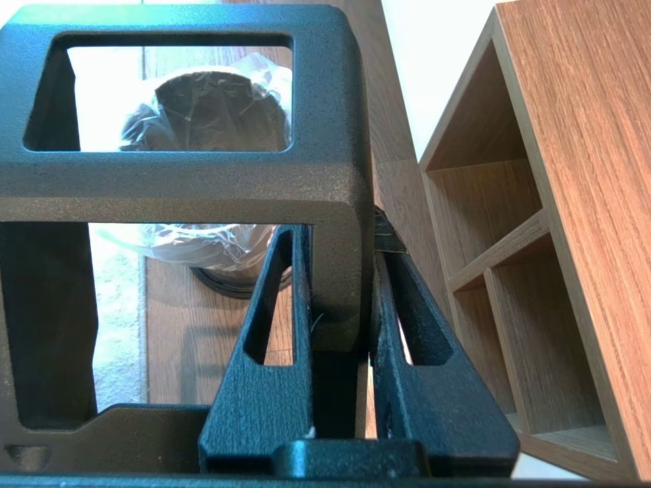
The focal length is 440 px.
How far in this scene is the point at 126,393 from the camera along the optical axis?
0.652 m

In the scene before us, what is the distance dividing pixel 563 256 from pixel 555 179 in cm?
6.0

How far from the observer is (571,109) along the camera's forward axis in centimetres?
36.2

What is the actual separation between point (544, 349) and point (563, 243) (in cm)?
15.6

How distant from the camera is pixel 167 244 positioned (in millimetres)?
404

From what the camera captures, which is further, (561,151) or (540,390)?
(540,390)

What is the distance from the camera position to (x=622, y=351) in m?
0.308

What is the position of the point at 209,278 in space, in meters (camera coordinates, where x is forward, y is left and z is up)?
(0.697, 0.192, -0.056)

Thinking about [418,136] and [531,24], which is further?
[418,136]

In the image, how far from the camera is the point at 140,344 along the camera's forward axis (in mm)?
677

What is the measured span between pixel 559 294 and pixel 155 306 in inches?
22.58

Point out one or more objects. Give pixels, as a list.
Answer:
- black open-framed square tray [169, 182]

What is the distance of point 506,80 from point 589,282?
0.590 feet

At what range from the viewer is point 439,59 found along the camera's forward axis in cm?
50.1

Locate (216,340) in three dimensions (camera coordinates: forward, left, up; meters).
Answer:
(0.684, 0.177, -0.155)

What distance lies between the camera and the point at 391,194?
75.7 cm

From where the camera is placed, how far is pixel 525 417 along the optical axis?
16.81 inches

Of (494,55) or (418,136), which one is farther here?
(418,136)
